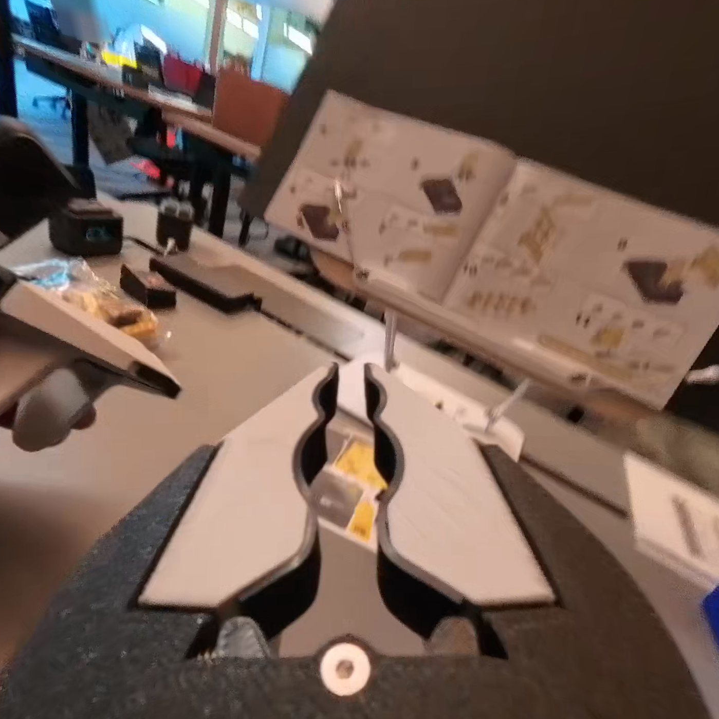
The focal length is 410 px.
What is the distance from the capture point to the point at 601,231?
32.8cm

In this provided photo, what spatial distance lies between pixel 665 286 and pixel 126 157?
12.331 feet

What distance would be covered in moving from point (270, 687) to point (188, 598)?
2.1 cm

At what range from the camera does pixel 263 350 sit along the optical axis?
48.3 cm

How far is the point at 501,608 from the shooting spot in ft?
0.194

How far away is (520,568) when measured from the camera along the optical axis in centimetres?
6.5

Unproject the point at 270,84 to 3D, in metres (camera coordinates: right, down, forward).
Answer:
(-0.424, -1.262, 2.125)

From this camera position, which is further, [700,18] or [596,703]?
[700,18]

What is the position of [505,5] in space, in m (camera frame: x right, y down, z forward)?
(0.115, -0.274, 0.368)

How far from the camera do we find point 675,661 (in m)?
0.052

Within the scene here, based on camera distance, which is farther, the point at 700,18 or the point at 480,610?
the point at 700,18

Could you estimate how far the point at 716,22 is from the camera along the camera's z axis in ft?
1.062

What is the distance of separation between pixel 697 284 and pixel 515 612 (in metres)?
0.343

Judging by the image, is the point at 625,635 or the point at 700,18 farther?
the point at 700,18

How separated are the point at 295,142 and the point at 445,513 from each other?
0.410m

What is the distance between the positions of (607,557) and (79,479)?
0.966 feet

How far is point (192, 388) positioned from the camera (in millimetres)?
378

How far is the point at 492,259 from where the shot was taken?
0.346 metres

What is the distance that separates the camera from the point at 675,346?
30.7 centimetres

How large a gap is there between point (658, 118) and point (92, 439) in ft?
1.538

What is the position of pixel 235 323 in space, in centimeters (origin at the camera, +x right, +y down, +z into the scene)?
(-15.4, -3.8, 51.8)
